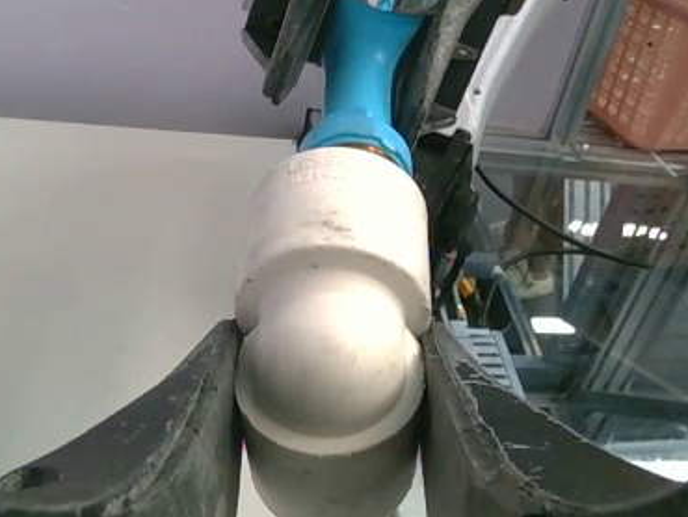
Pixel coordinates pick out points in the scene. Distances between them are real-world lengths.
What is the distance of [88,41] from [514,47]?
44.6 cm

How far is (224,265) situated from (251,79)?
27.6cm

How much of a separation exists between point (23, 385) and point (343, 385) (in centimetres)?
41.3

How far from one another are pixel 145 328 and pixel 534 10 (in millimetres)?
369

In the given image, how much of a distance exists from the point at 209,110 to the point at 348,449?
2.388ft

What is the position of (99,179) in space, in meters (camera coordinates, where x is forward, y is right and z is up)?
(0.660, -0.224, 0.072)

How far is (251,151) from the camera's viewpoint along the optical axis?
0.741 meters

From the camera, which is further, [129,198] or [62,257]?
[129,198]

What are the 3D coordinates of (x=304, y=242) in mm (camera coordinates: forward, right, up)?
(125, -7, 3)

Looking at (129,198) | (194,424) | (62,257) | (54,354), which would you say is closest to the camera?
(194,424)

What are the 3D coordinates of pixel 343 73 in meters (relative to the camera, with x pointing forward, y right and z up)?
(0.183, 0.000, 0.047)

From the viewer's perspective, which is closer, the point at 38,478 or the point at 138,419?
the point at 38,478

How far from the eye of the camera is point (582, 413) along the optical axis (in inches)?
20.65

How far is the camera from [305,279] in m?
0.124

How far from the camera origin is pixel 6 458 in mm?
424

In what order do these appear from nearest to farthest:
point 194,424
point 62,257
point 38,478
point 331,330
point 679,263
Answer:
1. point 38,478
2. point 194,424
3. point 331,330
4. point 62,257
5. point 679,263

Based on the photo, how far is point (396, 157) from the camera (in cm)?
16.1

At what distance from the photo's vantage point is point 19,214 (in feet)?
1.977

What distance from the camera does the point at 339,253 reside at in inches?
4.90

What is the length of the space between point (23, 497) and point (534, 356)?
53.2 centimetres

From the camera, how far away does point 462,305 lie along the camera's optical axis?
0.602 meters

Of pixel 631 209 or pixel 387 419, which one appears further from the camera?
pixel 631 209

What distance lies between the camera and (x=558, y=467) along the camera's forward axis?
0.251 feet
